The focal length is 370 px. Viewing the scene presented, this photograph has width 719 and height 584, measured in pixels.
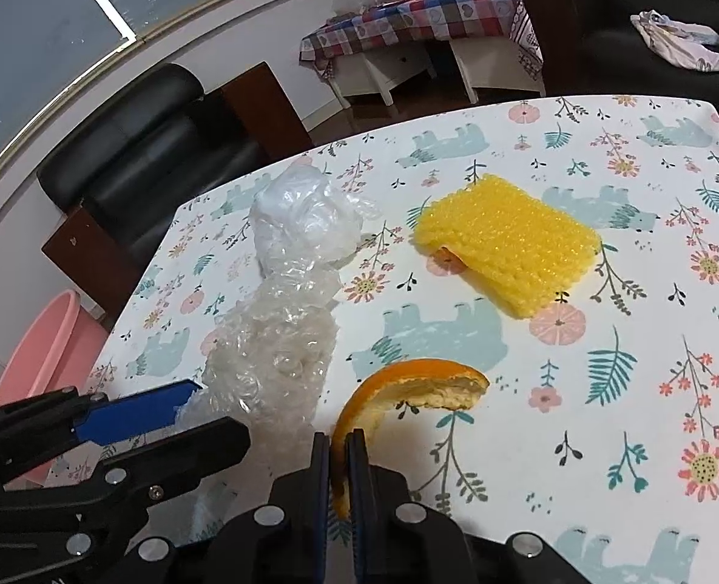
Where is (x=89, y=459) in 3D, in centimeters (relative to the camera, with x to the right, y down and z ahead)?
(-18.5, 10.7, 18.7)

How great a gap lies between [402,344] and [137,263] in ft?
3.620

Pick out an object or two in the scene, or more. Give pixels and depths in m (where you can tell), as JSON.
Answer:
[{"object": "white balled plastic bag", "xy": [300, 211], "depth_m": 0.181}, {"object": "curved orange peel", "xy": [403, 387], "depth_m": 0.126}, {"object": "pink basin", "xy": [45, 351]}]

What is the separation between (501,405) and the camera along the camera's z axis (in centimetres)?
11.9

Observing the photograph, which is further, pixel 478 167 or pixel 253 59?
pixel 253 59

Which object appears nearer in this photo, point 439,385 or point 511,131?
point 439,385

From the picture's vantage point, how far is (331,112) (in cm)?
207.2

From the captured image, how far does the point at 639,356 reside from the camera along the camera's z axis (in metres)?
0.107

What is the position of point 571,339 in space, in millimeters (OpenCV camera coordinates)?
(80, 15, 125)

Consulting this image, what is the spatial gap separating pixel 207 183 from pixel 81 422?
1.099 m

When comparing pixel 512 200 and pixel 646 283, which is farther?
pixel 512 200

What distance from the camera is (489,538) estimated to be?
9.0 cm

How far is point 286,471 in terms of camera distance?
0.441ft

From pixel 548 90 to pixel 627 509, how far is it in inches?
57.30

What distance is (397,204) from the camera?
0.226m

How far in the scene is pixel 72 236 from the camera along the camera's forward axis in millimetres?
842

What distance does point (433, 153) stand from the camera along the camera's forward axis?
0.250m

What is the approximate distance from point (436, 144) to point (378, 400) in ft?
0.657
